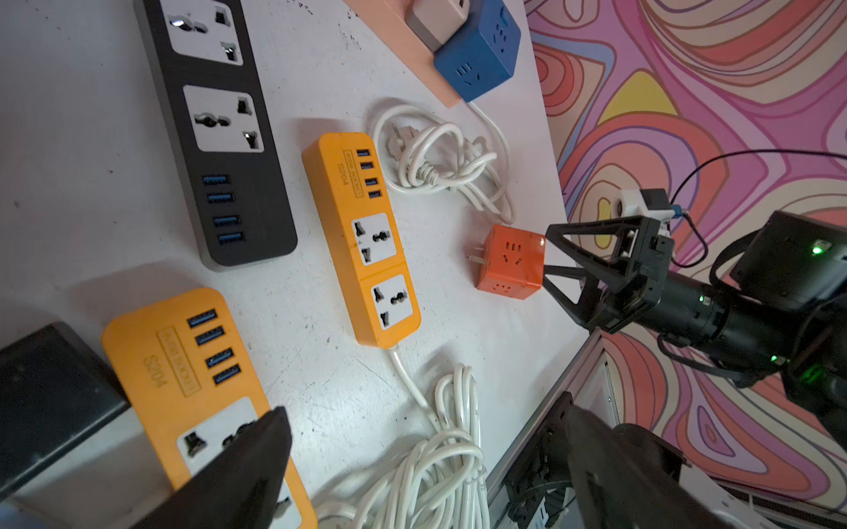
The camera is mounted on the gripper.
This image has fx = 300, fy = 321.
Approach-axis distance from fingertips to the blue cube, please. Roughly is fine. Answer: 28 cm more.
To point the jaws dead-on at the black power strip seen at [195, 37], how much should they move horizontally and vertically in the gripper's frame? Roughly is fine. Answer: The alignment correction needed for the black power strip seen at [195, 37] in the end effector's frame is 13 cm to the left and 12 cm up.
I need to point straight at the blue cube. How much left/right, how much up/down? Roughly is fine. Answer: Roughly 5 cm to the right and 12 cm up.
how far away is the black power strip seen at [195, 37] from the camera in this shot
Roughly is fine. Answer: About 16 cm.
